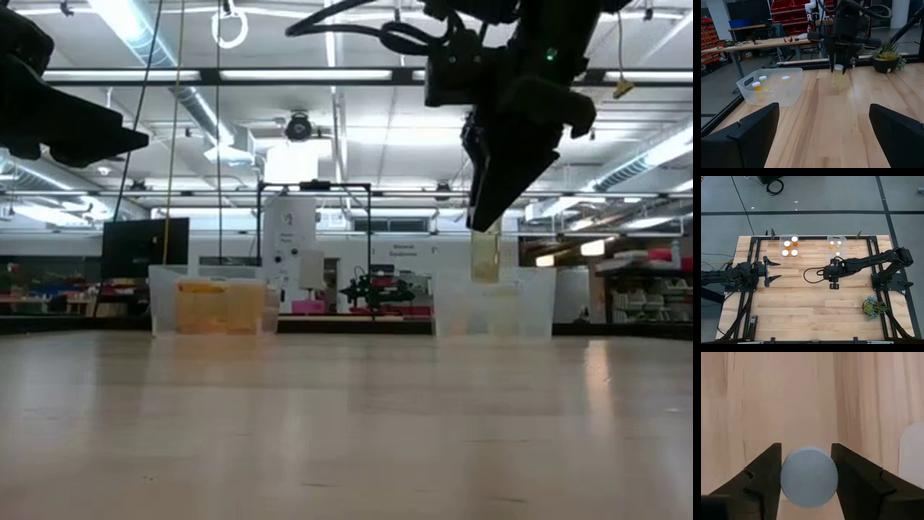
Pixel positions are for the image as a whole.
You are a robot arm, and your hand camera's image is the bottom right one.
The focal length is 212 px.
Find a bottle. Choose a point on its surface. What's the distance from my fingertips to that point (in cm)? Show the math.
Where the fingertips would meet: pixel (809, 451), depth ~ 10.9 cm
Bottle: pixel (808, 476), depth ~ 9.6 cm
Forward = object depth - fingertip depth = 9.6 - 10.9 = -1.3 cm
Right of the fingertips ~ -0.2 cm
Down from the fingertips ~ 0.9 cm
Distance = sqrt(forward**2 + right**2 + down**2) = sqrt((-1.3)**2 + (-0.2)**2 + 0.9**2) = 1.6 cm
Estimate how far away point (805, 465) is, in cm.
9.6
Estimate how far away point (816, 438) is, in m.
0.223
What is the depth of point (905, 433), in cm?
24.2
